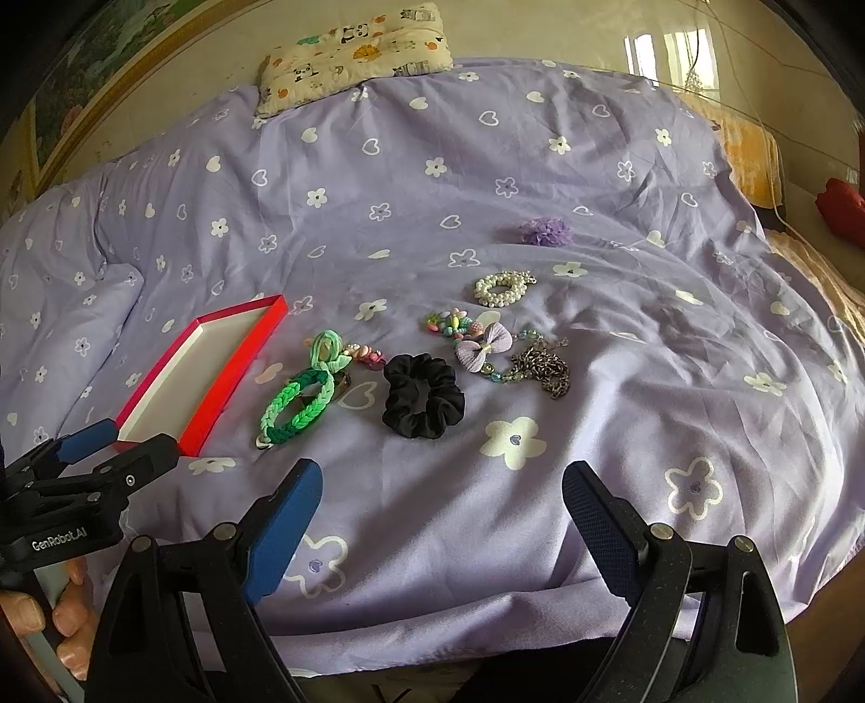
Please compare the black scrunchie and the red-rimmed white box and say which is nearer to the camera. Return JSON.
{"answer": "black scrunchie"}
Please compare the lilac bow and the purple flower at (541, 230) and say which is nearer to the camera. Return JSON.
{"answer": "lilac bow"}
Determine the physical width of the black scrunchie. [centimeters] A rough figure will do. Return JSON.
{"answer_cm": 5}
